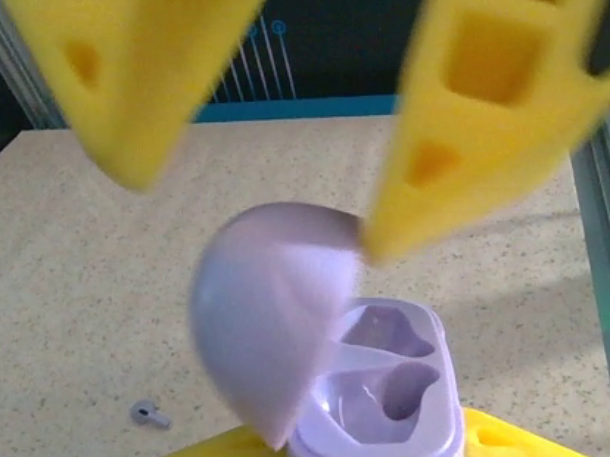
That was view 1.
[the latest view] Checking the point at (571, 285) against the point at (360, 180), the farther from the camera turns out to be the point at (360, 180).
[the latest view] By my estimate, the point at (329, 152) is 63.7 cm from the camera.
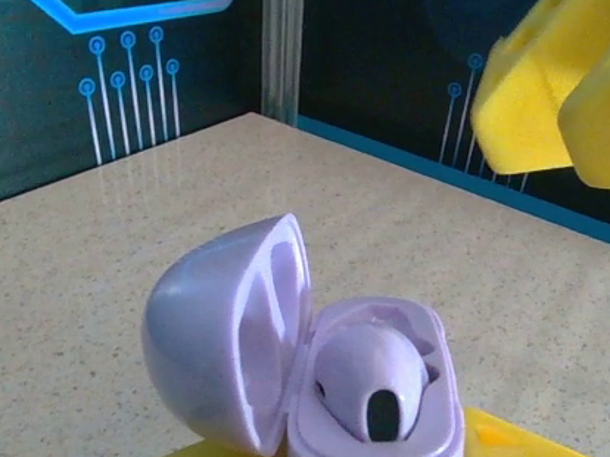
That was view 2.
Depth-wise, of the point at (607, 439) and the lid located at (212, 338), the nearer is the lid located at (212, 338).
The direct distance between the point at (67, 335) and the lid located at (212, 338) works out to 40.3 cm.
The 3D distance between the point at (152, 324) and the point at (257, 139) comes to 68.2 cm.
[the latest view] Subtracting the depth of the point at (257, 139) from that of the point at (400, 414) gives -67.5 cm.
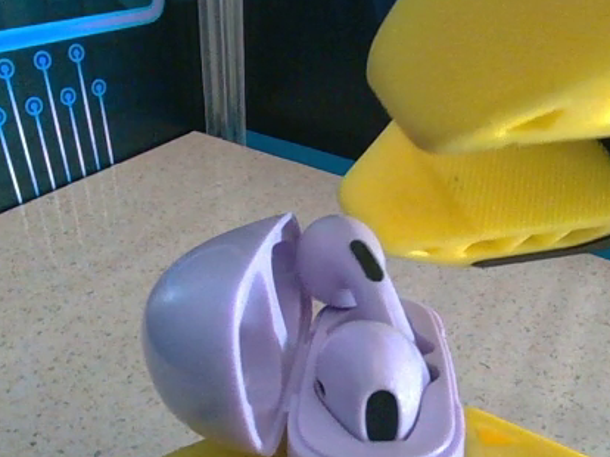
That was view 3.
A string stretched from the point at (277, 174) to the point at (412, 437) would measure 59.7 cm.
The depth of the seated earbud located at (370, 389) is 6.0 cm.
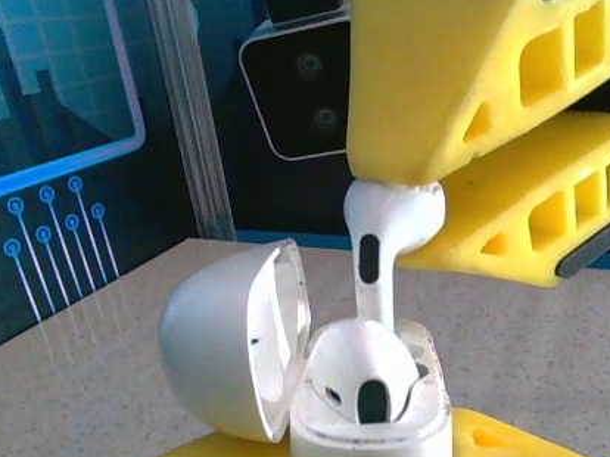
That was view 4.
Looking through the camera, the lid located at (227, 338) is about 6.6 cm away.
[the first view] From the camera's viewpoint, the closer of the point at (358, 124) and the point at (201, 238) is the point at (201, 238).
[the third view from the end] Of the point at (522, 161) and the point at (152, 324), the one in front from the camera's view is the point at (152, 324).
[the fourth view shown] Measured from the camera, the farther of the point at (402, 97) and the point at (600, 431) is the point at (600, 431).
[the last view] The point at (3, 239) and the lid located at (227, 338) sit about 61.7 cm from each other.
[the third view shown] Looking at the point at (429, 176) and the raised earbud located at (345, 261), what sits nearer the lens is the raised earbud located at (345, 261).
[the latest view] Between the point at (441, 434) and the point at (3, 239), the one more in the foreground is the point at (441, 434).
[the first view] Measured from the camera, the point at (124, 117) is 7.9 cm away.
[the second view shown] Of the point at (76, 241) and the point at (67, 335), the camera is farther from the point at (76, 241).
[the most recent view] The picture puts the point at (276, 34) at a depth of 17.6 cm.
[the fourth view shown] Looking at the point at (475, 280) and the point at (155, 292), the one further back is the point at (155, 292).
